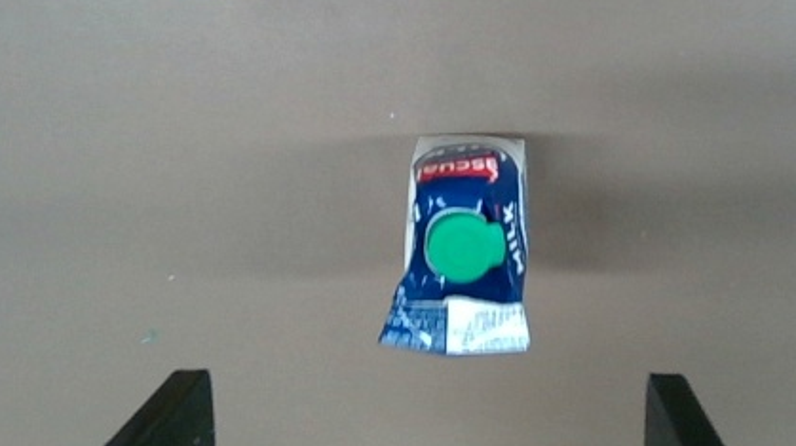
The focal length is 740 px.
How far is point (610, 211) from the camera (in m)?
0.530
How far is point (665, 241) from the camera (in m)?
0.533
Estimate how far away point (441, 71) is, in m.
0.514
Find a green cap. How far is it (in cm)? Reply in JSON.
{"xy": [466, 245], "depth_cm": 33.4}
